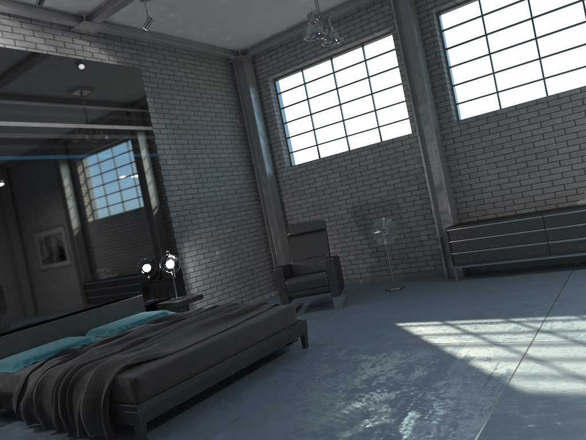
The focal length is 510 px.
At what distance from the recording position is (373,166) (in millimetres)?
7422

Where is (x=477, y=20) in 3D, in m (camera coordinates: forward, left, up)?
(6.56, -2.38, 2.58)

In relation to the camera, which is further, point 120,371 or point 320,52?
point 320,52

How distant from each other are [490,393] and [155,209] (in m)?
4.71

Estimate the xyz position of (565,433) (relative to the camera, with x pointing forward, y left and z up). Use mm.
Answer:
(2314, -1243, -972)

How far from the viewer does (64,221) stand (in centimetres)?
545

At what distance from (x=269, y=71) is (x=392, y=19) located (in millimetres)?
2193

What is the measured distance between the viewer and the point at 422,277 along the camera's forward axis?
283 inches

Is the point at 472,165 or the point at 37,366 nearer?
the point at 37,366

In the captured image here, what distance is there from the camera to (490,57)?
6508 mm

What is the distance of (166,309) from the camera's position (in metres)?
6.16

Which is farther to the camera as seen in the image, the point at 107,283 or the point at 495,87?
the point at 495,87

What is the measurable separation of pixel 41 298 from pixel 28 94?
7.00 ft

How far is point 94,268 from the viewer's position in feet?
18.5

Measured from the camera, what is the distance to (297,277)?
6.26 m

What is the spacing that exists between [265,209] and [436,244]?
2.81 metres

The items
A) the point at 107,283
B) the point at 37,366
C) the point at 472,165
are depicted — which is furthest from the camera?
the point at 472,165

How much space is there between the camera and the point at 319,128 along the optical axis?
26.5ft

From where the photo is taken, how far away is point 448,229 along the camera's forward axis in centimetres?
638

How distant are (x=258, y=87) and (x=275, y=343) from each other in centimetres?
527

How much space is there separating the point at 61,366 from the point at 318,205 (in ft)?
16.1

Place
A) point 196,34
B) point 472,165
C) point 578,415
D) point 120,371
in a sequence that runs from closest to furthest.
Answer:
point 578,415, point 120,371, point 472,165, point 196,34

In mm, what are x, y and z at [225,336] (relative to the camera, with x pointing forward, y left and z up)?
(3920, 524, -895)
